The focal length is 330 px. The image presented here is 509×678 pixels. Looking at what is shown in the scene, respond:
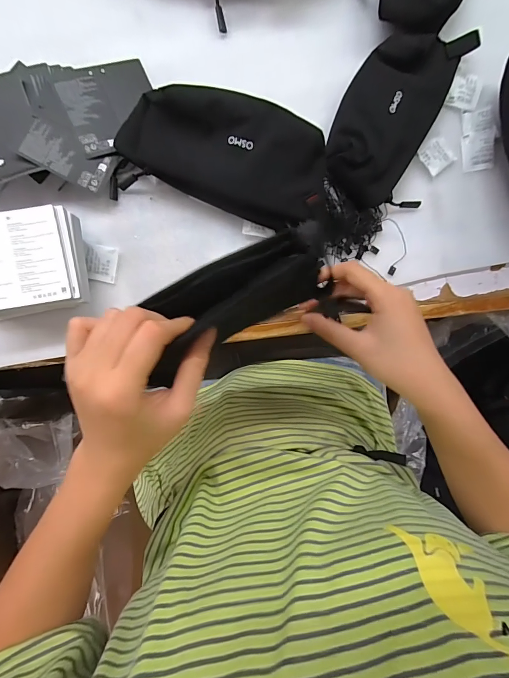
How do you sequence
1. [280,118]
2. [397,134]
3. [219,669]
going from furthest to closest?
[397,134], [280,118], [219,669]

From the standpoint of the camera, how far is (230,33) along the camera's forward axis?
381mm

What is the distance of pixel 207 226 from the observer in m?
0.377

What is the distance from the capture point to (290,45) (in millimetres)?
389

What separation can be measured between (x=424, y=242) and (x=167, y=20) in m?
0.400

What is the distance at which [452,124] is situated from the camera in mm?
390

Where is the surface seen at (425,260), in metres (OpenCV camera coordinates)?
(0.208, -0.095, 0.401)

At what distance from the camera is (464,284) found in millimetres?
408

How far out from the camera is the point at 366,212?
1.245ft

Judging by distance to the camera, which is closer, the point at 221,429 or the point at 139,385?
the point at 139,385

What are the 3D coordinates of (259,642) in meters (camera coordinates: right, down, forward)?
(0.003, 0.169, 0.183)

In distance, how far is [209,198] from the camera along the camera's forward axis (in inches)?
14.17

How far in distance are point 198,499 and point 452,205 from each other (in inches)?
17.22

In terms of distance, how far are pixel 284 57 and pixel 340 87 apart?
7.6 cm

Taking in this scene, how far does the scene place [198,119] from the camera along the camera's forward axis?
32.2 cm

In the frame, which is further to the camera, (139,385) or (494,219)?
(494,219)

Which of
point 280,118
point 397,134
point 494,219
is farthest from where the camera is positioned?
point 494,219

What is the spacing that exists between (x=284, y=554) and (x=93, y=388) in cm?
17.0

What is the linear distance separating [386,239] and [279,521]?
32.4 centimetres

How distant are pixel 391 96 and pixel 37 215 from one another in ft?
1.261

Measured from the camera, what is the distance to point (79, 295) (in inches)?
12.93

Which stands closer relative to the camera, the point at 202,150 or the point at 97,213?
the point at 202,150

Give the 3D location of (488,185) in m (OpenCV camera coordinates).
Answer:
(0.285, -0.187, 0.401)
